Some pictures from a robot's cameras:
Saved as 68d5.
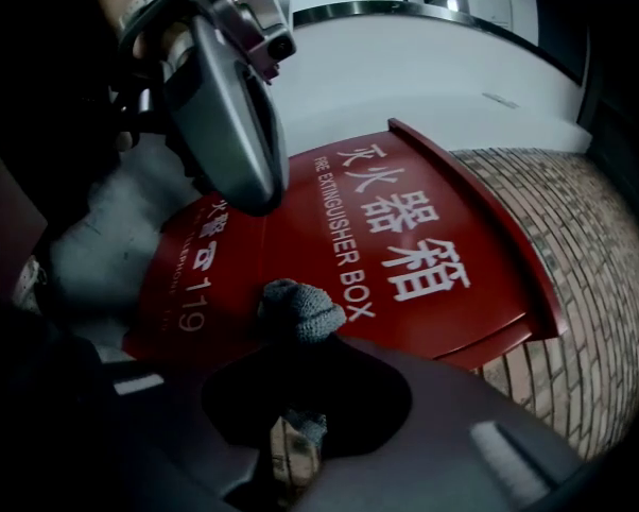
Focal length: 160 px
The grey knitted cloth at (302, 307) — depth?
About 10.1 centimetres.
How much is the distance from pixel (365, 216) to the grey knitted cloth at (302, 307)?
About 10.1 centimetres.
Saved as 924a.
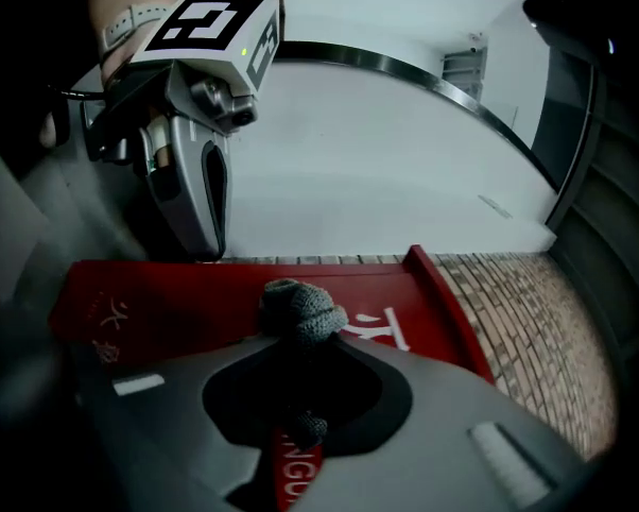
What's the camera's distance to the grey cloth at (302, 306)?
About 10.4 centimetres.
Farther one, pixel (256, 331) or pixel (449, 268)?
Pixel (449, 268).
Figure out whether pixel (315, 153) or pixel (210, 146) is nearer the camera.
Pixel (210, 146).
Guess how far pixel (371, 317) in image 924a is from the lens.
About 12.8 centimetres.
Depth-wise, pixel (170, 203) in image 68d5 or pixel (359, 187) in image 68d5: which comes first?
Pixel (359, 187) in image 68d5.
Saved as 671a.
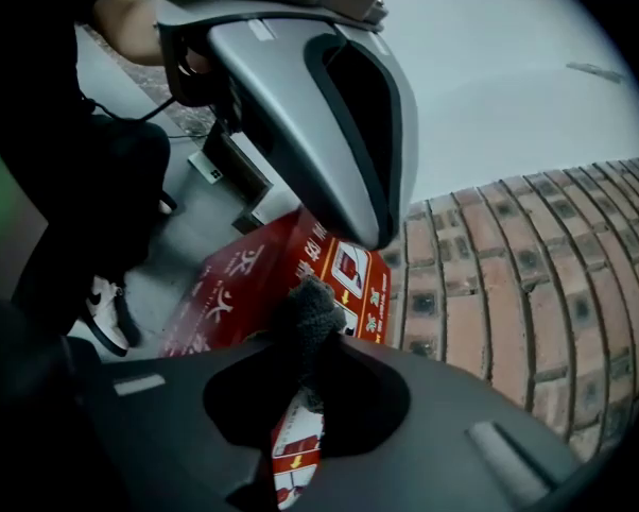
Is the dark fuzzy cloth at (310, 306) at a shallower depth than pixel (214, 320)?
Yes.
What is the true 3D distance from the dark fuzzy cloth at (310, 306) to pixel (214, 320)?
About 11.9 centimetres.
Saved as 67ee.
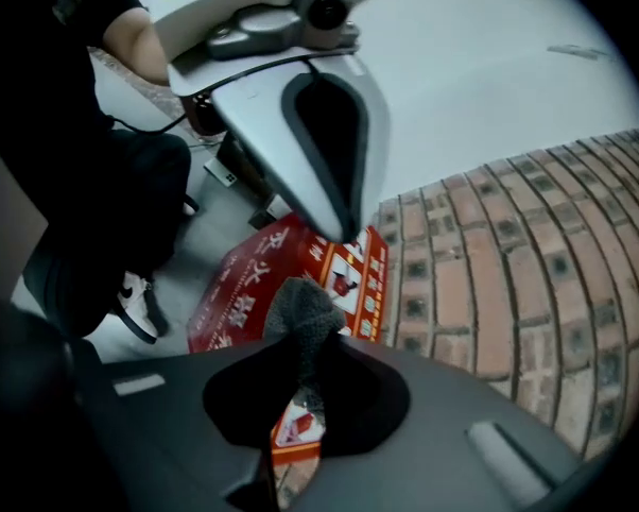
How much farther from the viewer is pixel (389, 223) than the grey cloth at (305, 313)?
About 28.1 centimetres.
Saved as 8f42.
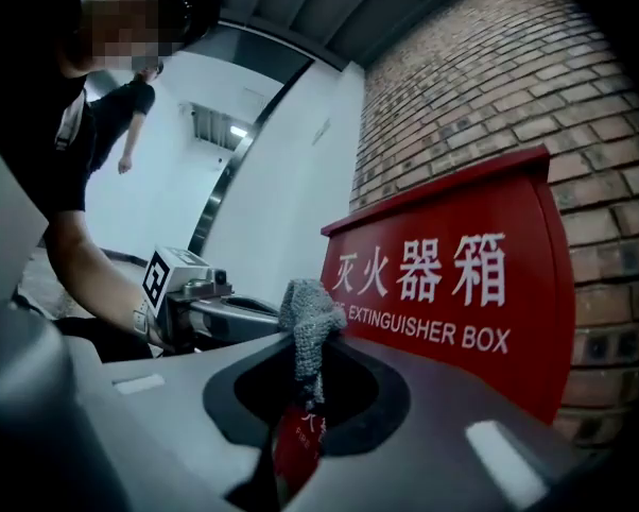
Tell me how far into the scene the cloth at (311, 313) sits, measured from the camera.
About 10.3 centimetres.
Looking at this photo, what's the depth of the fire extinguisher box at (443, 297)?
About 12.4 centimetres.
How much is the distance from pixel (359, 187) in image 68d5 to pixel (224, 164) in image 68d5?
About 14.8 centimetres.
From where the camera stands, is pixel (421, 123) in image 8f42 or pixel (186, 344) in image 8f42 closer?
Pixel (186, 344) in image 8f42.
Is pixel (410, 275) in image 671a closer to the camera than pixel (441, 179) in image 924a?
Yes.
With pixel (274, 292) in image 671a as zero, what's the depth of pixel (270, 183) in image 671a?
About 53.6 centimetres.
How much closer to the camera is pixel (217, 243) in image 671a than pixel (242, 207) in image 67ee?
12.8 centimetres.
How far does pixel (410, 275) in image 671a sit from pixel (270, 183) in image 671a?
About 64.2 centimetres.
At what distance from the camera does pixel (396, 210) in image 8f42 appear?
About 19.9 centimetres.
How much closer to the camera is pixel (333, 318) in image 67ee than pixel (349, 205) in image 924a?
28.6 centimetres.
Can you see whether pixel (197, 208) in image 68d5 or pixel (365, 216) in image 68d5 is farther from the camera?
Pixel (197, 208) in image 68d5.
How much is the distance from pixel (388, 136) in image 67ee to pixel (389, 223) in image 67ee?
About 34.0 centimetres.
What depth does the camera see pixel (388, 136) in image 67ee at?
About 7.4 centimetres.
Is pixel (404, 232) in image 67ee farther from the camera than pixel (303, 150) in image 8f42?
No.
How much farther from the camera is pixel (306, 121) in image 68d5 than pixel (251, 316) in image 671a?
30.9 centimetres.
